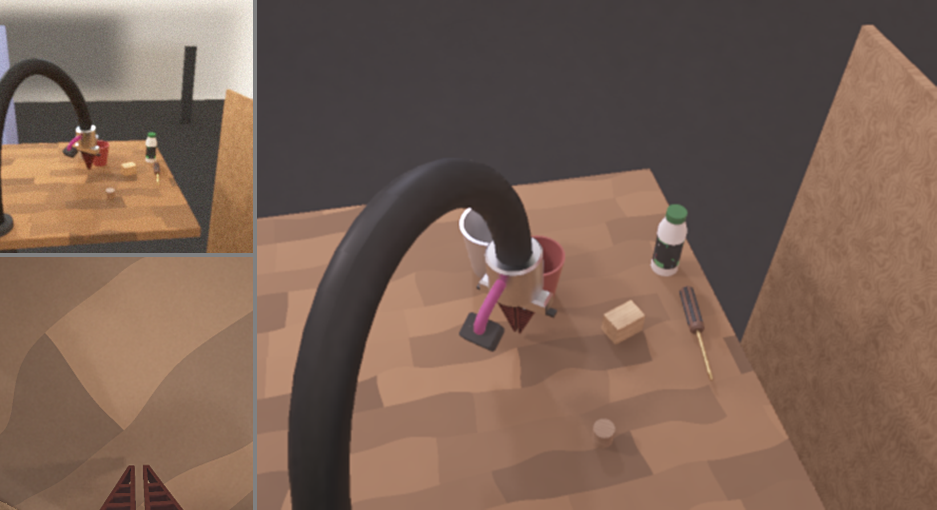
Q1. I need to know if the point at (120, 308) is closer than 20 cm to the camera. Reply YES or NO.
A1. YES

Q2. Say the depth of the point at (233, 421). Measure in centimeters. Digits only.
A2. 11.6

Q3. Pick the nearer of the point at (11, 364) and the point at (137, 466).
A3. point at (11, 364)

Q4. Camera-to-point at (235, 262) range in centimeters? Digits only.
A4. 8.7

